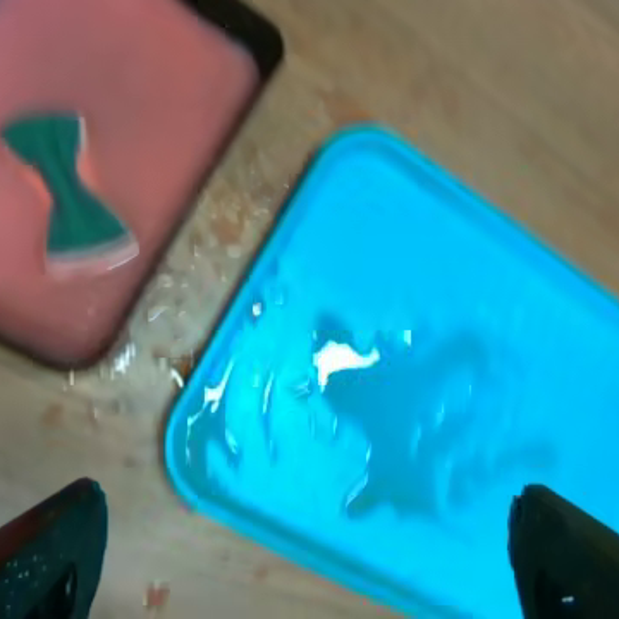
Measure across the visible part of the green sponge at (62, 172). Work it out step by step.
Actual size ≈ 9.1 cm
Edges: (40, 113), (94, 259)
Apparent size = √((94 − 40)² + (259 − 113)²) = 156 px
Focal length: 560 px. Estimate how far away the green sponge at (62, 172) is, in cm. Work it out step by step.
Depth = focal length × actual size / apparent size = 560 × 9.1 / 156 = 32.7 cm
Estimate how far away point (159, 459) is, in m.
0.359
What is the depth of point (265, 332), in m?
0.390
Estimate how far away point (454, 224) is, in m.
0.452
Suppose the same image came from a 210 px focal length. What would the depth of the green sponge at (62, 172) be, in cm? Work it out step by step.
Depth = focal length × actual size / apparent size = 210 × 9.1 / 156 = 12.2 cm
